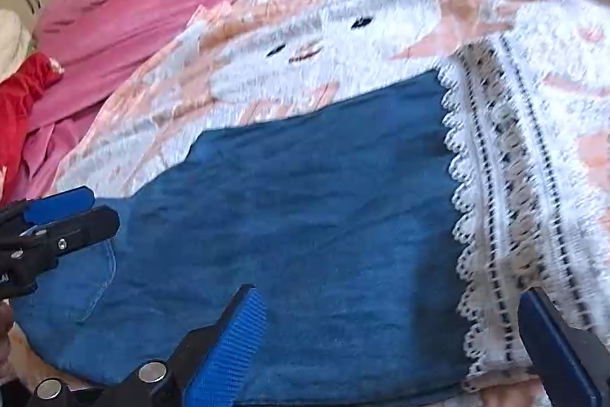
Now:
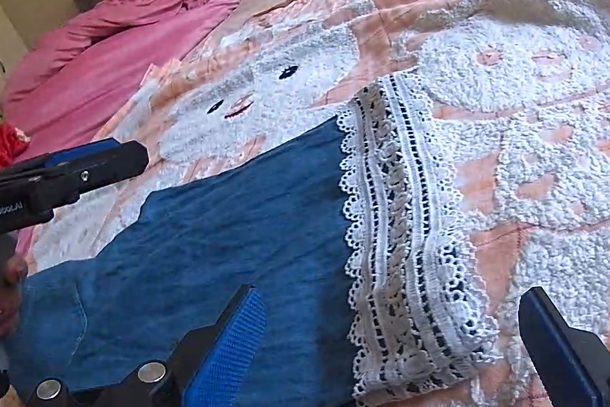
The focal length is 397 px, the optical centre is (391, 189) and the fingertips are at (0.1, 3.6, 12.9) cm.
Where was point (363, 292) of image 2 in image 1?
[479, 260]
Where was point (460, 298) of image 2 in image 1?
[608, 275]
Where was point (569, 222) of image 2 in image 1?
out of view
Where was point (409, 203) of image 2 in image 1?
[531, 169]
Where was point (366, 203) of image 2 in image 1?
[477, 164]
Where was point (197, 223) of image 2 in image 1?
[262, 167]
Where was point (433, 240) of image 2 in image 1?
[570, 211]
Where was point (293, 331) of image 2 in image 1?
[383, 299]
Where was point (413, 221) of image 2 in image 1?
[539, 188]
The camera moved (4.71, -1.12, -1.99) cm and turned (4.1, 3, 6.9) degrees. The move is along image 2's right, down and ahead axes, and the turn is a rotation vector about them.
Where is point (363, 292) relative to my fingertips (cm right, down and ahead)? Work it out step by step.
In image 1: (479, 260)
Lens distortion: small
Without the rotation = (479, 260) rotated by (-4.1, -3, -6.9) degrees = (468, 279)
Shift in x = 468 - 363 = 105 px
Pixels from centre = 468 - 391 = 77 px
Depth = (focal length * move right - pixels from centre * move ahead) / shift = (397 * 4.71 - 77 * (-1.99)) / 105 = (1869.87 - (-153.23)) / 105 = 2023.1 / 105 = 19.3 cm
Right of the camera = (x - centre x) * depth / focal length = (363 - 391) * 19.3 / 397 = -1.4 cm
Down from the camera = (y - centre y) * depth / focal length = (292 - 189) * 19.3 / 397 = 5.0 cm
Offset = (right, down, depth) - fingertips = (-1.4, 5.0, 19.3) - (0.1, 3.6, 12.9) = (-1.5, 1.4, 6.4) cm
Between the fingers? no
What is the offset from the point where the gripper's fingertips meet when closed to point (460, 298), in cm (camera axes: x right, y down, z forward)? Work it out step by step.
In image 1: (608, 275)
Lens distortion: too large to triangulate
Estimated depth: about 14.5 cm
Right of the camera = (x - centre x) * depth / focal length = (460 - 391) * 14.5 / 397 = 2.5 cm
Down from the camera = (y - centre y) * depth / focal length = (298 - 189) * 14.5 / 397 = 4.0 cm
Offset = (right, down, depth) - fingertips = (2.5, 4.0, 14.5) - (0.1, 3.6, 12.9) = (2.4, 0.4, 1.6) cm
Between the fingers? maybe
